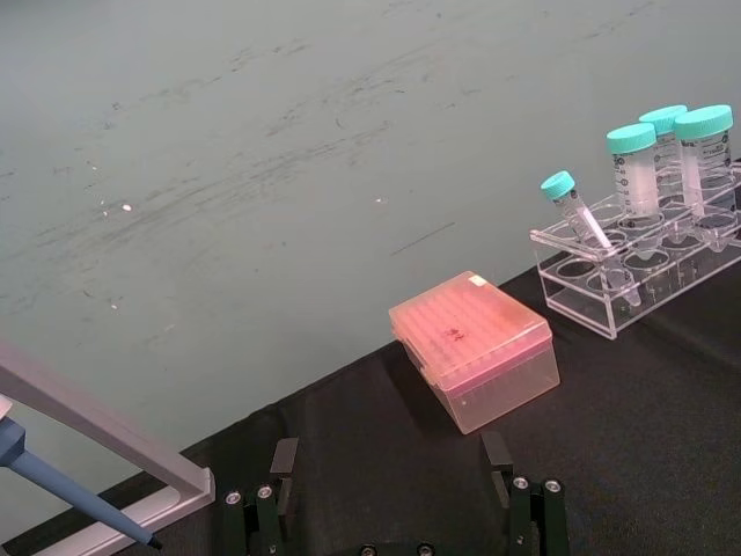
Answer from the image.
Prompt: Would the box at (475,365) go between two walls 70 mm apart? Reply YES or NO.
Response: NO

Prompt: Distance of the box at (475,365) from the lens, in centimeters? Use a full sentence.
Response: The camera is separated from the box at (475,365) by 30.0 cm.

